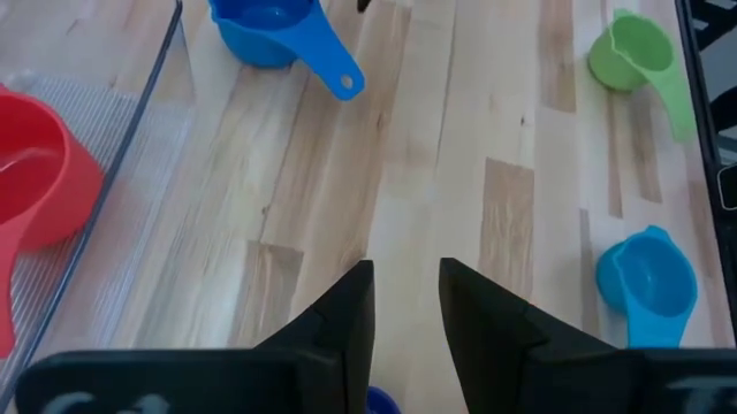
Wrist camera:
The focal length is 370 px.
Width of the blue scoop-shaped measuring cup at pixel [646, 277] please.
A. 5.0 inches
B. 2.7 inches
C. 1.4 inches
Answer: B
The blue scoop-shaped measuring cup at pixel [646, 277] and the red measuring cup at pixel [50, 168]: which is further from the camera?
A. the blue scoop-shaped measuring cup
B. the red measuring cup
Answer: A
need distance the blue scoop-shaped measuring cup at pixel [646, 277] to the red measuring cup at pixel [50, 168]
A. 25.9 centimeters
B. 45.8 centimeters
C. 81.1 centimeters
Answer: B
